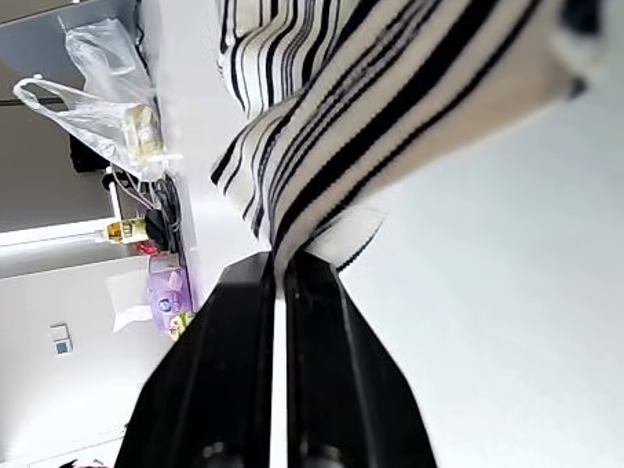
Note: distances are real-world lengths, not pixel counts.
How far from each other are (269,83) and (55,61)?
75.5 centimetres

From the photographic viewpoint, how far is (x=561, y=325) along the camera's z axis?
0.282ft

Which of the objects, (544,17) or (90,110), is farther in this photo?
(90,110)

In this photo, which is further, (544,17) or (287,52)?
(287,52)

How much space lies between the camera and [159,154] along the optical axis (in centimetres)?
70.4

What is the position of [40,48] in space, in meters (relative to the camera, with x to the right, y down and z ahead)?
(-0.443, -0.302, 0.669)

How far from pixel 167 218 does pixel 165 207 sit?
0.81 inches

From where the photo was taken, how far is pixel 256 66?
0.159m

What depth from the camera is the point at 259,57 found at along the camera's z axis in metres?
0.156

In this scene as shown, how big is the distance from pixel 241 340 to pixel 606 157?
0.064m

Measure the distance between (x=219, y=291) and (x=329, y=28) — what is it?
0.264ft

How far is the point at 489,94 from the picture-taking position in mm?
83

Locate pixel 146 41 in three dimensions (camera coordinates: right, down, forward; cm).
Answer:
(-25.9, -30.1, 65.1)

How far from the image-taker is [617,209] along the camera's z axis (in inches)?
2.70

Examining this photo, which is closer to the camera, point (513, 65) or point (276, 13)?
point (513, 65)

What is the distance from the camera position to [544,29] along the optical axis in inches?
2.85

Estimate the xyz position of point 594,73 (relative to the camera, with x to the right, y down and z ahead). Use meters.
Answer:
(0.043, -0.025, 0.067)

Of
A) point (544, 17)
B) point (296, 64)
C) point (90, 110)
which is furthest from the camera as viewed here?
point (90, 110)

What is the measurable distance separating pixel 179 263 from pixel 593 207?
708 mm

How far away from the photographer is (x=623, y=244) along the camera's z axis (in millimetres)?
69

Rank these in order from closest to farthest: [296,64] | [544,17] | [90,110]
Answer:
1. [544,17]
2. [296,64]
3. [90,110]

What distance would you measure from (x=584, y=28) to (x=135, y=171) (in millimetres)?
732

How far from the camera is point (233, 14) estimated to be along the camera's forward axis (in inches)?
6.82
